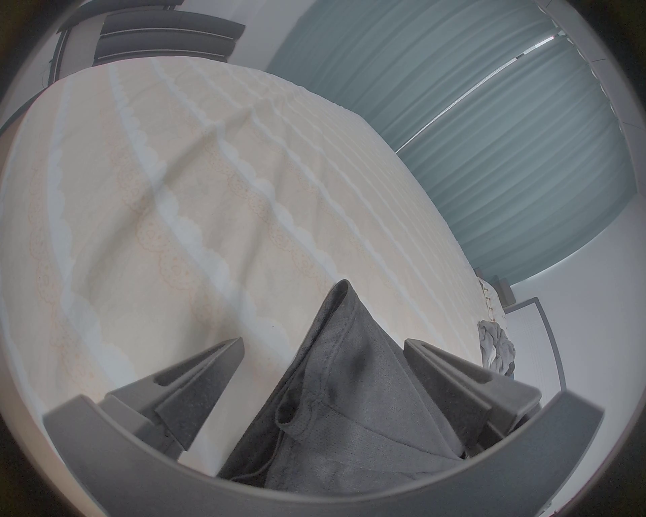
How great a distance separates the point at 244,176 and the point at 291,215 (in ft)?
0.17

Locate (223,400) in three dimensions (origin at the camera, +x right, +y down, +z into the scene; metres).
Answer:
(-0.048, 0.070, 0.065)

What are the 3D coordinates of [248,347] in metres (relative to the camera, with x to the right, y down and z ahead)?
(-0.040, 0.049, 0.085)

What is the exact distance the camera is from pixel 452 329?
0.29m

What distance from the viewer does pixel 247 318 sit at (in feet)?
0.30

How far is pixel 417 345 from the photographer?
80 mm

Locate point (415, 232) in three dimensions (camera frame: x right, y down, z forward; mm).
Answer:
(214, -61, 367)

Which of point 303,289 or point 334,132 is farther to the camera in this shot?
point 334,132

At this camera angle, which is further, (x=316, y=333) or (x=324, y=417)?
(x=316, y=333)

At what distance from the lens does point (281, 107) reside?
24.6cm

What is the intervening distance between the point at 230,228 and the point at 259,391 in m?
0.10

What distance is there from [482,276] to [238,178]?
1985 mm

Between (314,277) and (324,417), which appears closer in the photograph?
(324,417)

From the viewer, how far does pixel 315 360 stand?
9.8 cm

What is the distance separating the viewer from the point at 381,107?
41.96 inches

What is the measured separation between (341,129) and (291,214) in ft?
1.32

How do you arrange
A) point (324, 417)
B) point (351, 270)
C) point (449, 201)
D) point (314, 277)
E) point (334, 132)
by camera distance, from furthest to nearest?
point (449, 201) > point (334, 132) > point (351, 270) > point (314, 277) > point (324, 417)

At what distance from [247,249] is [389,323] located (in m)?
0.15

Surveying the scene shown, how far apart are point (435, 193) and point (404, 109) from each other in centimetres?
71.4

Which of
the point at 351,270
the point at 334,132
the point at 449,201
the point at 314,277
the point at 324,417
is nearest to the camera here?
the point at 324,417

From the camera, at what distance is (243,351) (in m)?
0.08

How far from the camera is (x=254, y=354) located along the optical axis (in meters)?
0.09

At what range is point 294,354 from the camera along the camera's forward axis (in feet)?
0.33
